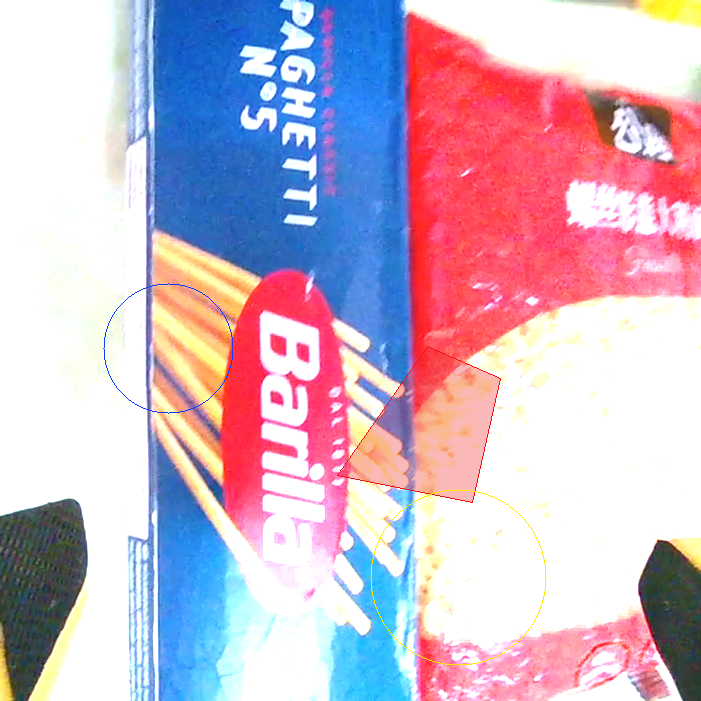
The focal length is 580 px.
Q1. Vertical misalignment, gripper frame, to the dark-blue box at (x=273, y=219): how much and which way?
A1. Up by 30 mm

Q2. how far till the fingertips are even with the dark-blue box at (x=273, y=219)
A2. 73 mm

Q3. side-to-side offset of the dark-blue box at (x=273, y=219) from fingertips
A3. Left by 25 mm

